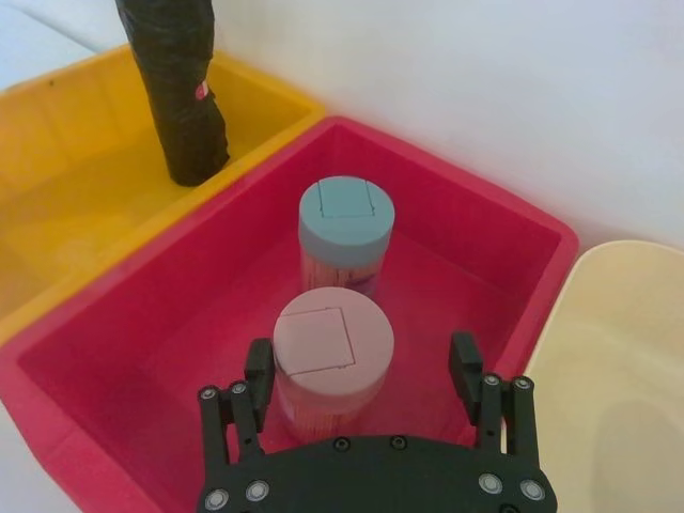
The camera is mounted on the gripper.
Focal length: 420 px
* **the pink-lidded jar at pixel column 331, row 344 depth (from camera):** 17 centimetres.
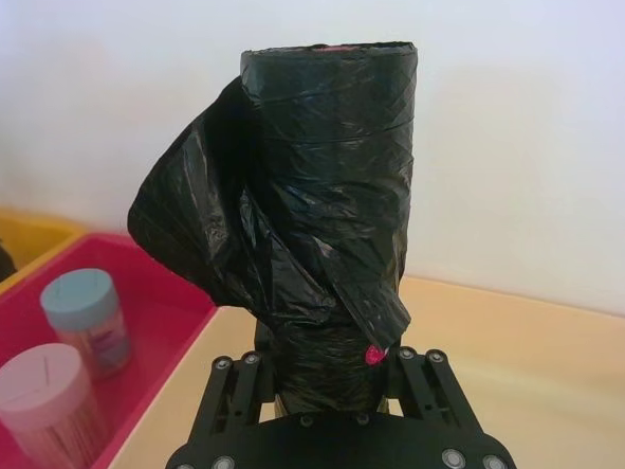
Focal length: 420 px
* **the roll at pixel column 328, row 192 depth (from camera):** 10 centimetres.
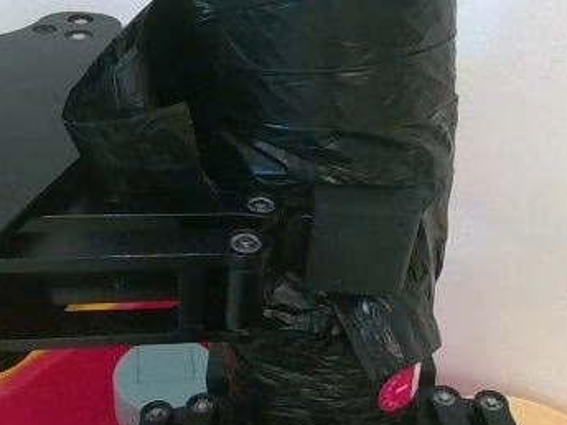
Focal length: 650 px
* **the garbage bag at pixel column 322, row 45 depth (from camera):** 10 centimetres.
